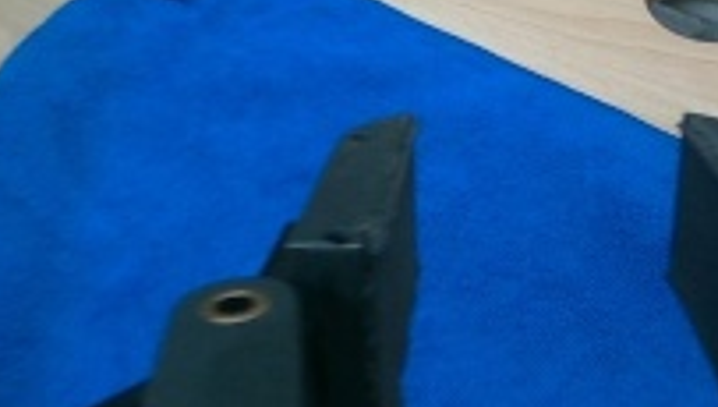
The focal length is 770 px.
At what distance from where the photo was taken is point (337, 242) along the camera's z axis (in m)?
0.076

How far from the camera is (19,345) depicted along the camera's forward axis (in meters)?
0.240

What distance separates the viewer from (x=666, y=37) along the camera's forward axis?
275 mm

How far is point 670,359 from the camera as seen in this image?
202 millimetres

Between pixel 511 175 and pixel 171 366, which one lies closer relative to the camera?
pixel 171 366

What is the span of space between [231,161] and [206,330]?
0.204m

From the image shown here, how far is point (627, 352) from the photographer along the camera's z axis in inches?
8.09

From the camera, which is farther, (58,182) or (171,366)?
(58,182)

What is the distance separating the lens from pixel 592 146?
24.7 cm

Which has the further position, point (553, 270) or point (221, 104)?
point (221, 104)

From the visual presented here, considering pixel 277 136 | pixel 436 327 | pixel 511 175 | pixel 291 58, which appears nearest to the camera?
pixel 436 327

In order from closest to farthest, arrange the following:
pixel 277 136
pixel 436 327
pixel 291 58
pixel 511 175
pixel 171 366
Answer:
pixel 171 366, pixel 436 327, pixel 511 175, pixel 277 136, pixel 291 58

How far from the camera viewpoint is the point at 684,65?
0.868ft

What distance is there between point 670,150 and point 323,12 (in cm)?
14.7

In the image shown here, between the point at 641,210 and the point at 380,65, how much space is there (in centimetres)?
11.2

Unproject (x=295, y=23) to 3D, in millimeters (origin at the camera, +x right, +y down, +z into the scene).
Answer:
(-24, -72, 308)

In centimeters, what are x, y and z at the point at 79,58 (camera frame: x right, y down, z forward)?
(-10.6, -5.7, 31.1)

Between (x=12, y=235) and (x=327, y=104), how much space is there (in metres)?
0.108

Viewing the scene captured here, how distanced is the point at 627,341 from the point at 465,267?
0.052 meters

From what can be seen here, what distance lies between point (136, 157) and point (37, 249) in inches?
1.65

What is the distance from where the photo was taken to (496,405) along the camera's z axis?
0.205m

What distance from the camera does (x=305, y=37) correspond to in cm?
30.2

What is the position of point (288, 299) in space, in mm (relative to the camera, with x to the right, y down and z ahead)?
(-6, 8, 73)
